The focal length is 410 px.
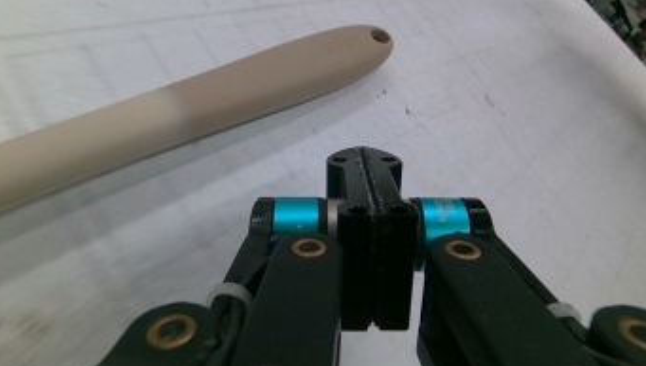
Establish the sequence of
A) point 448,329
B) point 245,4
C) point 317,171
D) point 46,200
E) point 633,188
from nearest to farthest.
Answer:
point 448,329 < point 46,200 < point 317,171 < point 245,4 < point 633,188

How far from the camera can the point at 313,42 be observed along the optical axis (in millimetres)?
158

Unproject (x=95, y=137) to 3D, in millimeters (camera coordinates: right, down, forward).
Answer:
(-55, -11, 99)

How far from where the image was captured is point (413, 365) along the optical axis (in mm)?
130

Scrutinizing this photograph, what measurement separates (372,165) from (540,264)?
13.3 centimetres

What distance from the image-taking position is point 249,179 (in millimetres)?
132

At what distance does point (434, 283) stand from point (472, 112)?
17.4 centimetres

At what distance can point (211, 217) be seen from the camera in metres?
0.12

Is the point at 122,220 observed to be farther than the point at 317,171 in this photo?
No

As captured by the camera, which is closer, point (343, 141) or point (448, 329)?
point (448, 329)

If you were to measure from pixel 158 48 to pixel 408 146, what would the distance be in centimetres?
10.7

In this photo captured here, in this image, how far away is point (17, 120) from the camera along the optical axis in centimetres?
10.5

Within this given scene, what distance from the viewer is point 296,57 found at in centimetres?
14.8

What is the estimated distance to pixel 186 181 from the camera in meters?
0.12

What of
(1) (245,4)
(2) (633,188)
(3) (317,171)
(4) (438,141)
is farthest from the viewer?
(2) (633,188)

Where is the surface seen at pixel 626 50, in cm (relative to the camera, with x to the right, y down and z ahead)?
(35.9, -15.7, 47.8)

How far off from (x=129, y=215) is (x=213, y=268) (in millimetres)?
26

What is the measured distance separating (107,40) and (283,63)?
0.187 ft

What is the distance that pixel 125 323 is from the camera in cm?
9.6

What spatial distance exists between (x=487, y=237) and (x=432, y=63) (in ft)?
0.55

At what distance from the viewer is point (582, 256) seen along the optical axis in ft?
0.69

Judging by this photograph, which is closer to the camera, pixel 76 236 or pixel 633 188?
pixel 76 236

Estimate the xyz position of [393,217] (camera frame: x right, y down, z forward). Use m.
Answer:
(0.013, 0.006, 0.077)
